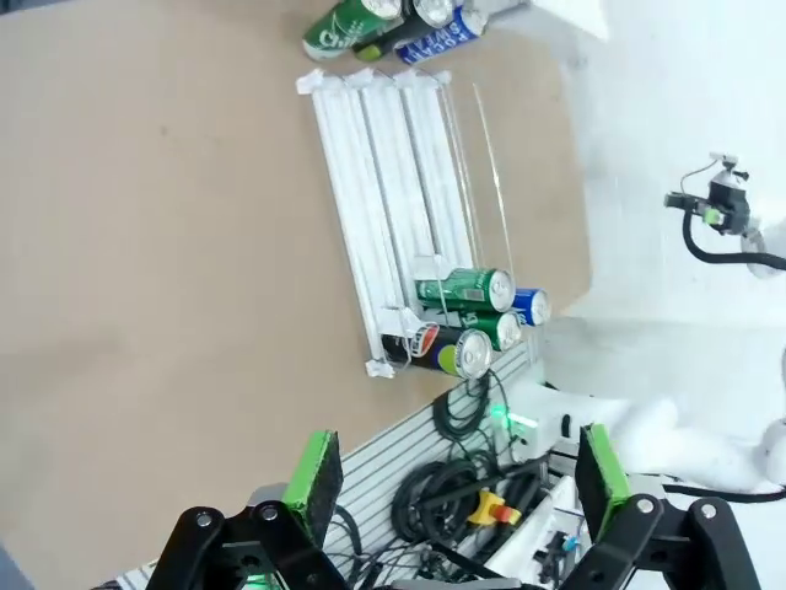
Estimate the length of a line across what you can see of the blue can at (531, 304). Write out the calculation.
Physical size ≈ 4.7 cm
Edge pixels: (531, 289), (531, 325)
Apparent size = 325 − 289 = 36 px
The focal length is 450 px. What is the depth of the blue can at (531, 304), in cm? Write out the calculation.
Depth = focal length × physical size / apparent size = 450 × 4.7 / 36 = 58.8 cm
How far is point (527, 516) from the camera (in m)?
1.12
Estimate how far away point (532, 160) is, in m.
0.80
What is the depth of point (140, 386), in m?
0.38
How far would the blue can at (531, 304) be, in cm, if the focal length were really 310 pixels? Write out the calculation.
Depth = focal length × physical size / apparent size = 310 × 4.7 / 36 = 40.5 cm
